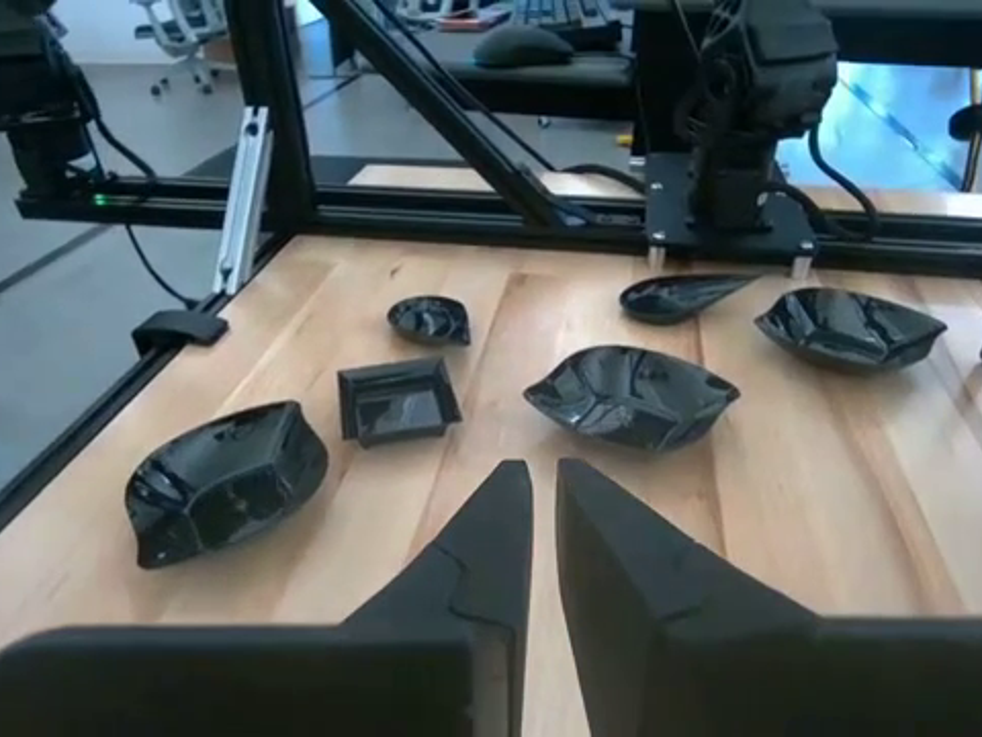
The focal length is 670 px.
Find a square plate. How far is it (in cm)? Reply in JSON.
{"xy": [395, 396], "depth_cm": 37.0}
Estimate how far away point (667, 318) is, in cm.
44.5
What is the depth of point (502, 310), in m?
0.47
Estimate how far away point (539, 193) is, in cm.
52.7
